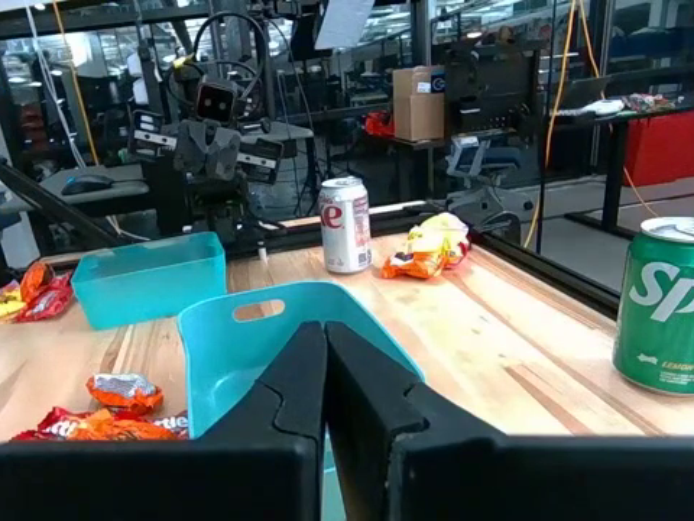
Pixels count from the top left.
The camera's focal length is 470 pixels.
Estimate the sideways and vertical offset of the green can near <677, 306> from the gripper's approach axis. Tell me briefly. It's 259 mm right and 85 mm down.
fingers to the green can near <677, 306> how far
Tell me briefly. I'd put it at 334 mm.
